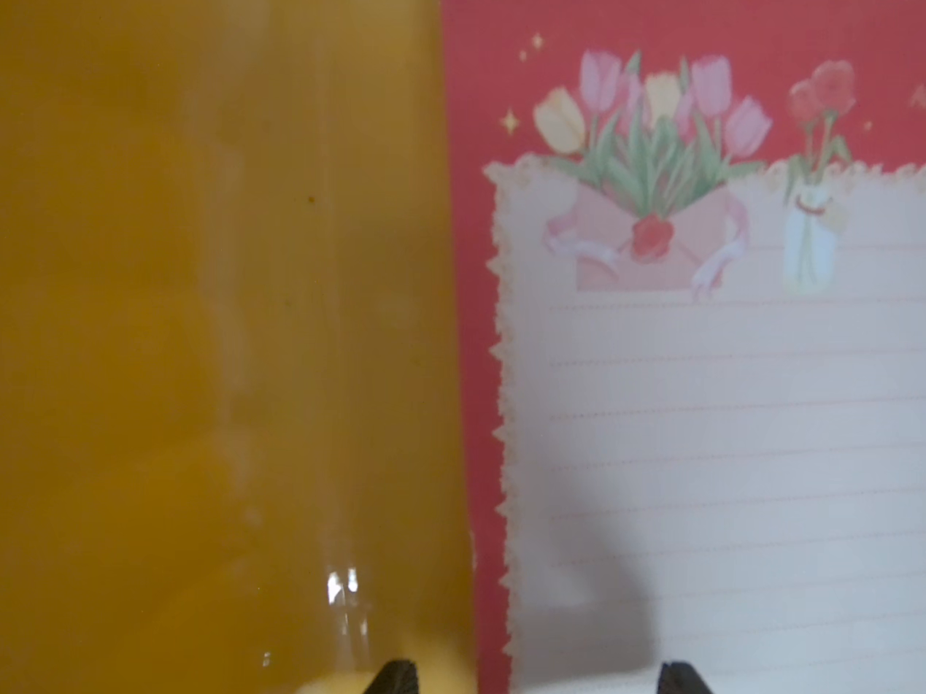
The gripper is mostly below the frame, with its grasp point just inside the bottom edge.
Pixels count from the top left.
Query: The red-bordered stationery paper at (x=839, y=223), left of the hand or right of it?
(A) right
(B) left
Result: A
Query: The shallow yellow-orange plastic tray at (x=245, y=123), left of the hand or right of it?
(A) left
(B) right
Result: A
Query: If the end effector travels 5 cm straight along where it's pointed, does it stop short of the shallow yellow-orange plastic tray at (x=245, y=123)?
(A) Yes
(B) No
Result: B
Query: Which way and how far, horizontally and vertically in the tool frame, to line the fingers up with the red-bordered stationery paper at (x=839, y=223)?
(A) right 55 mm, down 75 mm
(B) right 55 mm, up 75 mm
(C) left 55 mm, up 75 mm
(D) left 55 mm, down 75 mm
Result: B
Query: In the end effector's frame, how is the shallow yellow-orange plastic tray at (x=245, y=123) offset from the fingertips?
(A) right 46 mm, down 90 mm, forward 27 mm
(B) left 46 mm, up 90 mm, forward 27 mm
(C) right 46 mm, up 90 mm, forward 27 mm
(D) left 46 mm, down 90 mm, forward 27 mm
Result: B
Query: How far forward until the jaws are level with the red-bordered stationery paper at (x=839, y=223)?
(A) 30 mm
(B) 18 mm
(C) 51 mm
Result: A
